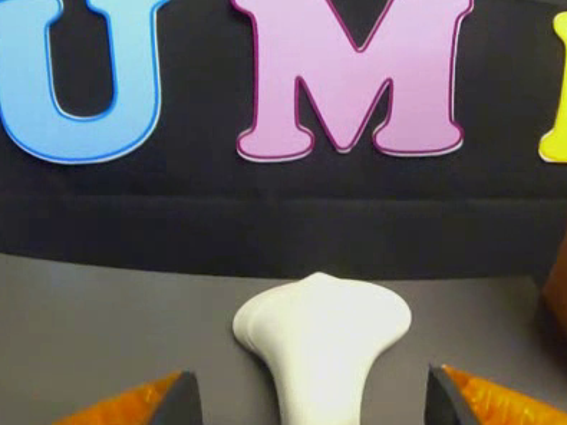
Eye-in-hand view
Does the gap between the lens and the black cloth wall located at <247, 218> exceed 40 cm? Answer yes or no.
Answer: yes
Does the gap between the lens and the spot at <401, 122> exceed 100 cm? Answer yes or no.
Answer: no
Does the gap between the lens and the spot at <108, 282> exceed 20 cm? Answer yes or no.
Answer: yes
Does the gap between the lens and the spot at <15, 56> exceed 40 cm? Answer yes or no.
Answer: yes
